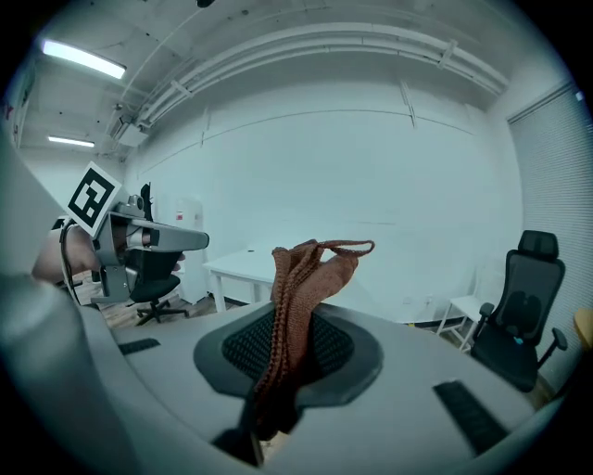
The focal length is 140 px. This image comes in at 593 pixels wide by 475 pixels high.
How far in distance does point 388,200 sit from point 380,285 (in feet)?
2.553

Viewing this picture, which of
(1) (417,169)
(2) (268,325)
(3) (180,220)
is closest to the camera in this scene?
(2) (268,325)

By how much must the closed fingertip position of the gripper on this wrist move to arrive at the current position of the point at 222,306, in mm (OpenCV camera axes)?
(-566, 518, 850)

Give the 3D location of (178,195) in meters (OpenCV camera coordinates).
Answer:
(-1.816, -0.598, 1.753)

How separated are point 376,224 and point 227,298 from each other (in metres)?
1.930

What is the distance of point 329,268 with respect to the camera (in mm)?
101

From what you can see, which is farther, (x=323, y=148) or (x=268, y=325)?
(x=323, y=148)

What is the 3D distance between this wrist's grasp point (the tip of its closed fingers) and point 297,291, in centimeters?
2.5

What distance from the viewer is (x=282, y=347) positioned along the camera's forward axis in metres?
0.078

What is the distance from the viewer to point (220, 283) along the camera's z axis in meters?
0.941

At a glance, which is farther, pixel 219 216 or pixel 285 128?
pixel 219 216

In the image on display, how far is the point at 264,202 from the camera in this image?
1379 mm

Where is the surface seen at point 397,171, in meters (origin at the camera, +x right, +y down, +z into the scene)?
(0.913, -0.562, 1.030)

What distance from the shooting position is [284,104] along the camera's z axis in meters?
1.218

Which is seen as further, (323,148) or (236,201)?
(236,201)

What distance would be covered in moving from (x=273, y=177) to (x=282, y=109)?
0.816m

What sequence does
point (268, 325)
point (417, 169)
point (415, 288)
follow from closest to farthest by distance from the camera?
1. point (268, 325)
2. point (417, 169)
3. point (415, 288)

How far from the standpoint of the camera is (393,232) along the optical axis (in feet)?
3.593

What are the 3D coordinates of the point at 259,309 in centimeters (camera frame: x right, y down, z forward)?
(-2.4, 4.9, 8.4)

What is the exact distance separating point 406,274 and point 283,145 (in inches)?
68.18

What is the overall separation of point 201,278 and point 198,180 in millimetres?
1331

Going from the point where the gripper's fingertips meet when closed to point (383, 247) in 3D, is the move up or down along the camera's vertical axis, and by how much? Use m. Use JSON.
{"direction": "down", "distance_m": 0.066}

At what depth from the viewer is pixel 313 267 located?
3.95 inches

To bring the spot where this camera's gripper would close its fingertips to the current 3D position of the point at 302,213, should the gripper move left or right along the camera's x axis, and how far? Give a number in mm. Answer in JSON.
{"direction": "right", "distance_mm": 69}

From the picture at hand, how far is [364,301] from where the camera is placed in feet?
3.973

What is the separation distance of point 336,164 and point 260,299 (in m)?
1.585

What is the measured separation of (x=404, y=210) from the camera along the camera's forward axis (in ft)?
3.445
